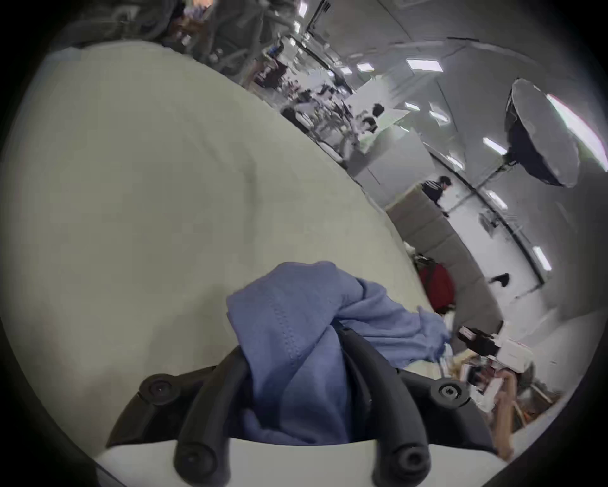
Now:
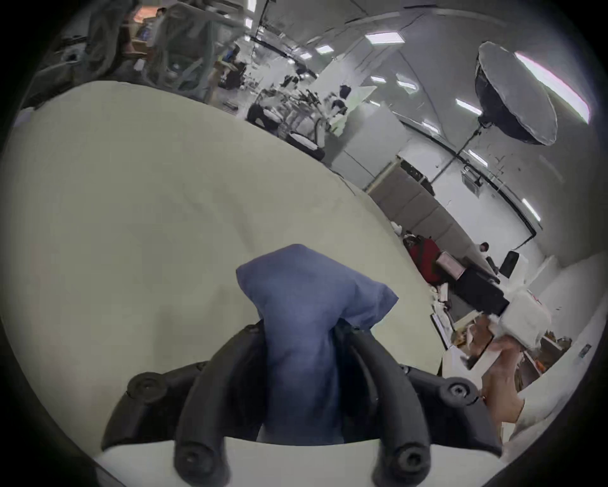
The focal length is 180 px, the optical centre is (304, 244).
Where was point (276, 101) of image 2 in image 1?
[309, 108]
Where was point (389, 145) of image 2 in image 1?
[412, 171]
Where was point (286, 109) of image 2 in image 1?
[317, 119]
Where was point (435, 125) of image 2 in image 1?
[459, 160]
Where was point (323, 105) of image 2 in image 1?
[354, 120]
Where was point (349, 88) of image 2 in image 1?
[382, 108]
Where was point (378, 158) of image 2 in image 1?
[400, 181]
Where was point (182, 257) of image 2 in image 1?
[176, 179]
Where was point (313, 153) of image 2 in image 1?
[338, 162]
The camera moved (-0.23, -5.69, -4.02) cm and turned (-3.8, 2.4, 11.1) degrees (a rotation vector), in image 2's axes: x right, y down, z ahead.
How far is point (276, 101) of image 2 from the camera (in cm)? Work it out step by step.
In image 1: (309, 108)
Lens distortion: too large to triangulate
Depth by eye ~ 282.2 cm
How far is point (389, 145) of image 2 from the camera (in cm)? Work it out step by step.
In image 1: (412, 171)
Lens distortion: too large to triangulate
Depth by eye ~ 296.6 cm
